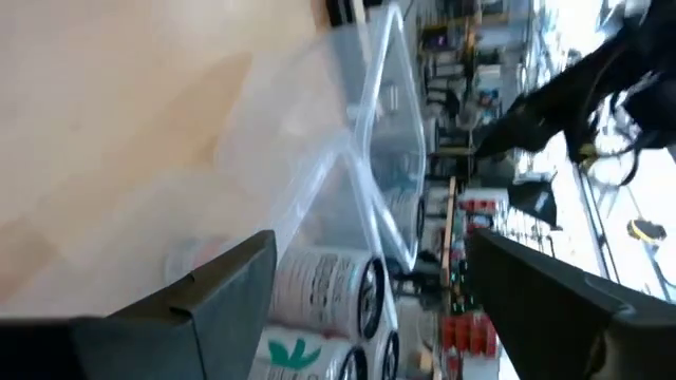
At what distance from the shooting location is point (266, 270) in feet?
0.312

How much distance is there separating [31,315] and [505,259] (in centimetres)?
23.0

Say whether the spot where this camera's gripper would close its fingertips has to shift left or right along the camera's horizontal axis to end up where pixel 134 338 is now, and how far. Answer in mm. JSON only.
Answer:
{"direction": "left", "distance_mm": 36}

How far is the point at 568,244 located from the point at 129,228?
4.344m

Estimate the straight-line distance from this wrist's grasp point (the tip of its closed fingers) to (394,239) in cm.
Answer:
19.9

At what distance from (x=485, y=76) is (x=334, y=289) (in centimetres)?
512.4

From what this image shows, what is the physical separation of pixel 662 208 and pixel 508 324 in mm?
4297

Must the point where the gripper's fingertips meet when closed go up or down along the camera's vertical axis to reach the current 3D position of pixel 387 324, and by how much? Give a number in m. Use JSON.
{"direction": "down", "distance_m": 0.088}

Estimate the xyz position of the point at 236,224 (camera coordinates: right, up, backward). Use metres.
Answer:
(-0.098, -0.037, -0.340)

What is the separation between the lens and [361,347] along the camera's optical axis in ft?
0.671

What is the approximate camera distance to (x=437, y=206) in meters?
3.761

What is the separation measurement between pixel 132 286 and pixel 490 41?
17.211 feet

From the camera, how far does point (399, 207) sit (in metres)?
0.382

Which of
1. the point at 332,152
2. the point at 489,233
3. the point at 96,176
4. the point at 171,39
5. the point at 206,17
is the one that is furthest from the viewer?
the point at 206,17

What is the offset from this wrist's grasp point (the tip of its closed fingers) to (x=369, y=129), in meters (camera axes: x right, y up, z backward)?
(0.012, 0.057, -0.117)

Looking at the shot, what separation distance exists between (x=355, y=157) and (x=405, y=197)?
0.685 feet

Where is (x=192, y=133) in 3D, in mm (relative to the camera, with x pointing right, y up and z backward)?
(-117, 44, -283)

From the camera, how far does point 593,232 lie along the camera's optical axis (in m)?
3.536

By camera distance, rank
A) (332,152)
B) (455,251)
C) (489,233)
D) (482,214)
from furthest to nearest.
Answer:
(482,214) > (455,251) > (332,152) > (489,233)

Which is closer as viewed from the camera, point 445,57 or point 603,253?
point 603,253

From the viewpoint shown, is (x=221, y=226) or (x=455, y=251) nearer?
(x=221, y=226)

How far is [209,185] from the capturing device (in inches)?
11.94

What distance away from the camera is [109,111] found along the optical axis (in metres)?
0.217

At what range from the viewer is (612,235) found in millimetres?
3417

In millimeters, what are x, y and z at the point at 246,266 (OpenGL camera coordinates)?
(-20, -18, -79)

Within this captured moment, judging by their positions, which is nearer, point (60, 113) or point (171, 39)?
point (60, 113)

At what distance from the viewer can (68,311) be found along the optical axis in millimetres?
197
